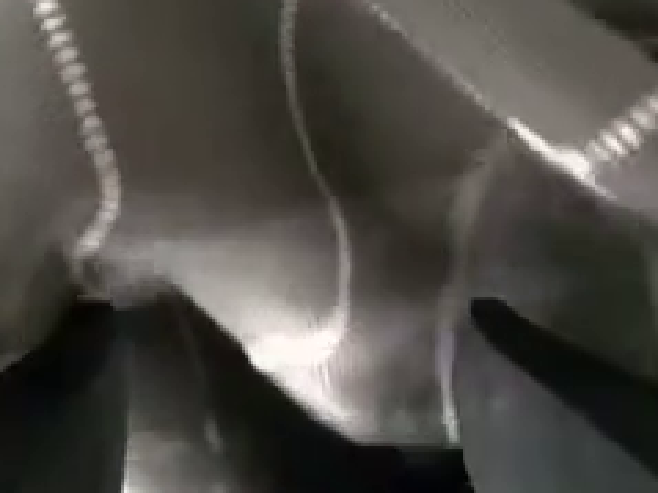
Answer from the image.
What distance is there between the spot at <83, 312> and the spot at <227, 229> in cm? 1.9 centimetres.
What distance is there between the spot at <12, 384> and the spot at <119, 342> in cm? 1.8 centimetres.
What distance is there between the spot at <568, 320> and the spot at <276, 202> in cm? 3.5 centimetres.
What's the camera's distance to the spot at <568, 320> in cm? 10.4 centimetres.
What's the range from the camera to the spot at <227, 229> in cm? 9.9 centimetres.
Tell me the distance from the viewpoint to the spot at <119, 342>. Give it in cm. 9.5 centimetres.
Checking: how far is the spot at <276, 202> from my camera right now in cm? 10.1 centimetres.
Say the depth of the spot at <83, 312>. Give it in cm. 9.9 centimetres.
